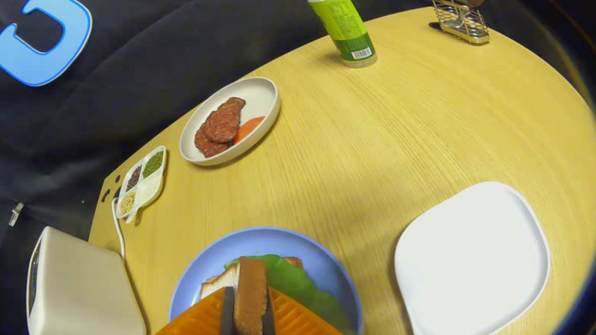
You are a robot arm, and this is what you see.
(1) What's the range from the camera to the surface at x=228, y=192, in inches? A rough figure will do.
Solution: 13 in
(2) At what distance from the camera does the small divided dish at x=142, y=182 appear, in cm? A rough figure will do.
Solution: 42 cm
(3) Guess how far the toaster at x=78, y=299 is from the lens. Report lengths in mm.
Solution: 152 mm
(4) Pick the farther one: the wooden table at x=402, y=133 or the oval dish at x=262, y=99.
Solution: the oval dish
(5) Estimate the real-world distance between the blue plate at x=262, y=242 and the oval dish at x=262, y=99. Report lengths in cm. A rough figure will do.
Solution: 28 cm
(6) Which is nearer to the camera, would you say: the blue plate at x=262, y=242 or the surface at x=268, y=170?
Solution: the blue plate at x=262, y=242
